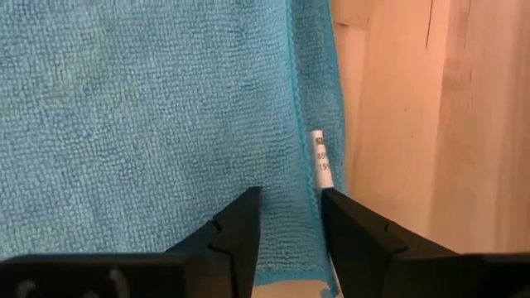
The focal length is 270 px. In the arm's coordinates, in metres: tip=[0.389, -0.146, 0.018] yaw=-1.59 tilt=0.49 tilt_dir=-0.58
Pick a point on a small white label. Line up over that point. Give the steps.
Small white label: at (323, 170)
Where the gripper would land: (289, 197)
Offset right in the picture ≈ 0.014 m
Offset up in the picture ≈ 0.011 m
Picture right, in the arm's axes = (cos(yaw), sin(yaw)) = (cos(-1.59), sin(-1.59)) = (-0.019, -1.000)
Picture up, in the arm's axes = (-sin(yaw), cos(yaw)) = (1.000, -0.019)
Move = offset right · picture right + offset up · picture up = 0.014 · (-0.019, -1.000) + 0.011 · (1.000, -0.019) = (0.011, -0.014) m
Target = tip + move = (0.389, -0.146) + (0.011, -0.014) = (0.400, -0.160) m
Length of the move = √(0.011² + (-0.014)²) = 0.018 m
Lined up to begin with (within 0.02 m)? 0.018 < 0.02, so yes
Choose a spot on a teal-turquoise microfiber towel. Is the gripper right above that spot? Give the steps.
Teal-turquoise microfiber towel: at (168, 95)
Where the gripper would land: (289, 197)
Offset right in the picture ≈ -0.049 m
Offset up in the picture ≈ 0.040 m
Picture right, in the arm's axes = (cos(yaw), sin(yaw)) = (cos(-1.59), sin(-1.59)) = (-0.019, -1.000)
Picture up, in the arm's axes = (-sin(yaw), cos(yaw)) = (1.000, -0.019)
Move = offset right · picture right + offset up · picture up = -0.049 · (-0.019, -1.000) + 0.040 · (1.000, -0.019) = (0.041, 0.048) m
Target = tip + move = (0.389, -0.146) + (0.041, 0.048) = (0.430, -0.098) m
Length of the move = √(0.041² + 0.048²) = 0.063 m
Lined up (within 0.02 m)? 0.063 ≥ 0.02, so no
